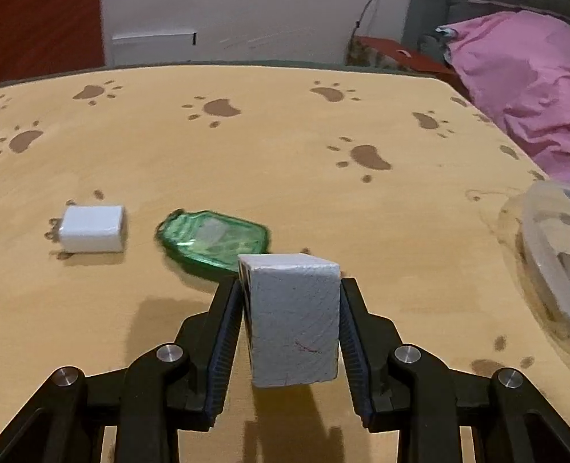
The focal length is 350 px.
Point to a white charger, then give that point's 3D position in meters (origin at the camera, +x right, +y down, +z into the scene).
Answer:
[92,230], at (-0.121, 0.001, 0.200)

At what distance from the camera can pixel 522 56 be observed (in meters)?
1.03

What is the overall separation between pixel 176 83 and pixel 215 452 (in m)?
0.39

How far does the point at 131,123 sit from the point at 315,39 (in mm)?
1526

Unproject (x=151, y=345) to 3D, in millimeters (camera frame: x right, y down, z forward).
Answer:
(-73, 64, 179)

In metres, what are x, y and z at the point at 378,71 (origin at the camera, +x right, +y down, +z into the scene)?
(0.153, -0.258, 0.520)

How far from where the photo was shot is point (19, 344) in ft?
0.52

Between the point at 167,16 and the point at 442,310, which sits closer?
the point at 442,310

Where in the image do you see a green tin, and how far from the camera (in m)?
(214, 244), 0.211 m

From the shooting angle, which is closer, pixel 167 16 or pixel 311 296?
pixel 311 296

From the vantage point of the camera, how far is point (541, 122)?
3.153ft

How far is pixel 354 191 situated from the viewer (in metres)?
0.29

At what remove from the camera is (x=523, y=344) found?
20.1 centimetres

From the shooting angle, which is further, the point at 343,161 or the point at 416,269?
the point at 343,161

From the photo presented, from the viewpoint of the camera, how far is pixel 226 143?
316 millimetres

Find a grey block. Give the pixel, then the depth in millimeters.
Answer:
[294,326], 107 millimeters

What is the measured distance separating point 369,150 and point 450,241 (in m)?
0.13

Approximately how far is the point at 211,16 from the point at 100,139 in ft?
4.64

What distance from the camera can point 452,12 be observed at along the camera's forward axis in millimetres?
1390

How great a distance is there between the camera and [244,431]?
154 millimetres
